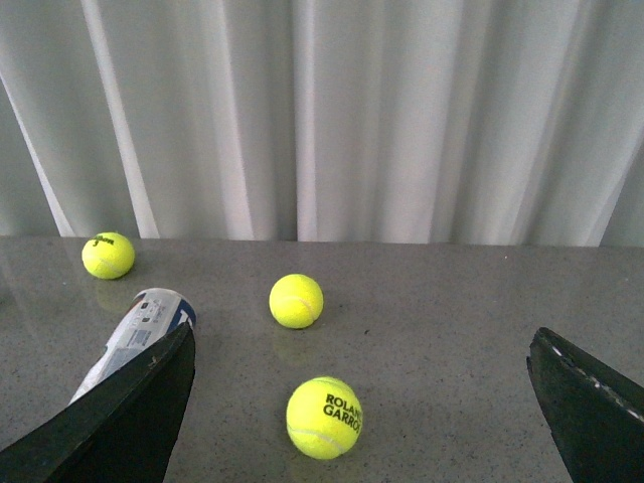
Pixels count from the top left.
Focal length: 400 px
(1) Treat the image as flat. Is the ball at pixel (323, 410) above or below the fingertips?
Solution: The ball at pixel (323, 410) appears below the fingertips in the image.
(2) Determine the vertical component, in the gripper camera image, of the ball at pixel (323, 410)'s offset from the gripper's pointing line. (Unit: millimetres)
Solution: Estimate: 218 millimeters down.
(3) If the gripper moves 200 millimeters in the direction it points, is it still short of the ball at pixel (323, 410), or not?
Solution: No.
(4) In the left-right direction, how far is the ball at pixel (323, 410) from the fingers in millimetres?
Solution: Approximately 8 millimeters left.
